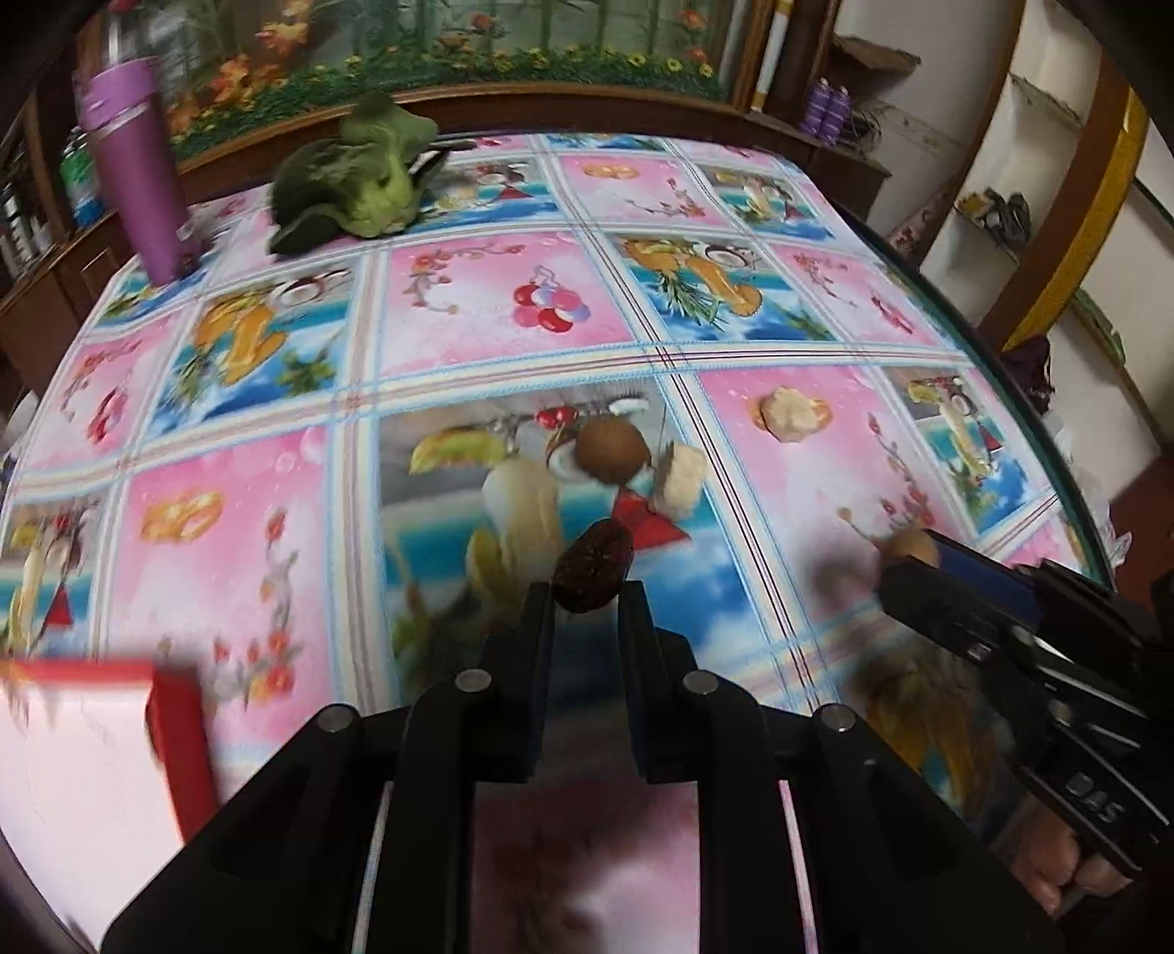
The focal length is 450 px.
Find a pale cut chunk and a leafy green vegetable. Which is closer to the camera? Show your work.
Pale cut chunk: pixel (678, 481), depth ≈ 15.0 cm
Leafy green vegetable: pixel (352, 183), depth ≈ 20.8 cm
Depths: 15.0 < 20.8
Closer to the camera: pale cut chunk
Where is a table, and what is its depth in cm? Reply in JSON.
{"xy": [469, 293], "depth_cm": 22.5}
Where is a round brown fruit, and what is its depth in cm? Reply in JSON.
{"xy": [610, 456], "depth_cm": 15.5}
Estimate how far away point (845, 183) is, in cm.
102.5
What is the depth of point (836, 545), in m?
0.168
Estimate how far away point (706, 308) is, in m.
0.241
